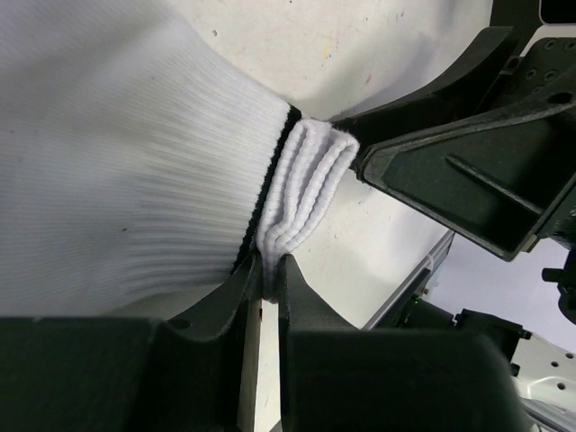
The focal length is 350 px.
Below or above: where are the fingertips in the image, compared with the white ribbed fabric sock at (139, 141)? Below
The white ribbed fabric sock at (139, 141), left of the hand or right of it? Left
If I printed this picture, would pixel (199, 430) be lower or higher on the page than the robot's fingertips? Lower
